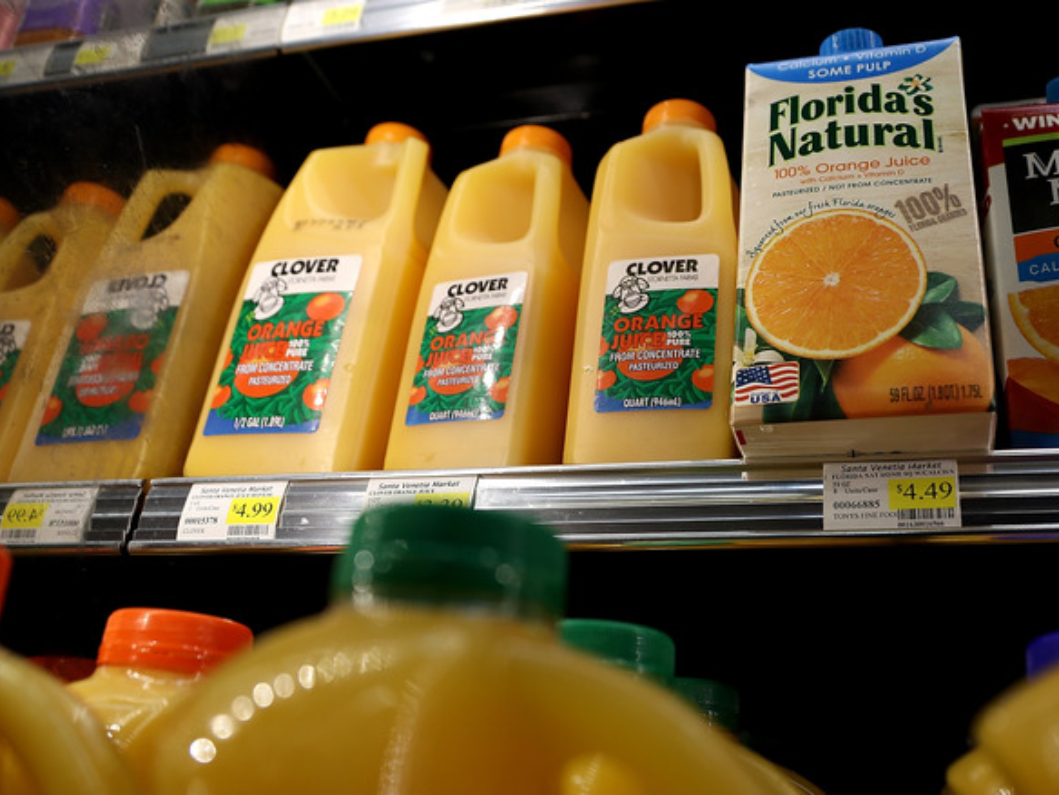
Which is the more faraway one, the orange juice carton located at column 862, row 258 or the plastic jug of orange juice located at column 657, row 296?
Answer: plastic jug of orange juice
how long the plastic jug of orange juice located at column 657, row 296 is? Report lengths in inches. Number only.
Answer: 8.7
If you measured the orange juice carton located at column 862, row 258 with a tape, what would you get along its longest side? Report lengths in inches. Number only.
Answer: 8.5
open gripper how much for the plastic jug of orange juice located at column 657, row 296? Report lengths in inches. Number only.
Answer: 3.7
